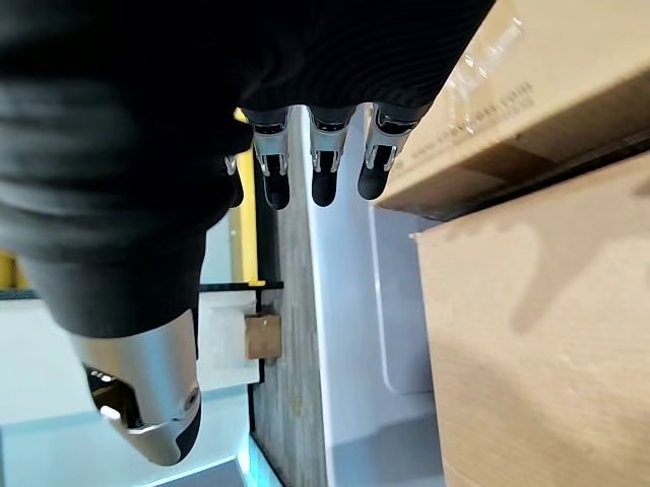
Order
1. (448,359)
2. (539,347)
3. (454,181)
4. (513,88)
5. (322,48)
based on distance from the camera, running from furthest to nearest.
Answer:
(448,359)
(454,181)
(539,347)
(513,88)
(322,48)

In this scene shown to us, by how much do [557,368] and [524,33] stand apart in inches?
9.50

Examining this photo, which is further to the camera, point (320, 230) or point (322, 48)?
point (320, 230)

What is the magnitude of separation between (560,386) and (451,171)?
0.188 meters

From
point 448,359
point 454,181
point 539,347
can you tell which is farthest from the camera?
point 448,359

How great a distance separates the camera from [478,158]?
0.834 ft

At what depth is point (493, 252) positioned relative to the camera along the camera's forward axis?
0.289m

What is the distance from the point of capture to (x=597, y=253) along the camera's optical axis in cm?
22.4

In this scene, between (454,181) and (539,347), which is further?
(454,181)

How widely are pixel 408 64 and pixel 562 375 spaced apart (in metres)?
0.273

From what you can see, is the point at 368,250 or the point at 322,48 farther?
the point at 368,250

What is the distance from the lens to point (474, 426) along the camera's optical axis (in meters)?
0.306

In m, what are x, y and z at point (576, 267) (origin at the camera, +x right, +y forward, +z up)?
(0.195, 0.235, -0.006)

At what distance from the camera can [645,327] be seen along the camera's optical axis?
7.96 inches

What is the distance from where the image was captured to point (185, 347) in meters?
0.070

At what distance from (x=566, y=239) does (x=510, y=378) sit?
4.91 inches

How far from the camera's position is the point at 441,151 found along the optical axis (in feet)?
0.888

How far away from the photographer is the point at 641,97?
0.187 meters

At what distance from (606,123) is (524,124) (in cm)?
5.3

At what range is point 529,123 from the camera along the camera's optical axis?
8.49 inches

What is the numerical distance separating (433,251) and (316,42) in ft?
1.023

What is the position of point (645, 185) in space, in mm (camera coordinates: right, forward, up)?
(214, 202, 47)

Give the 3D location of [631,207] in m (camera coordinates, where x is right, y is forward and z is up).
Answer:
(0.211, 0.208, 0.034)
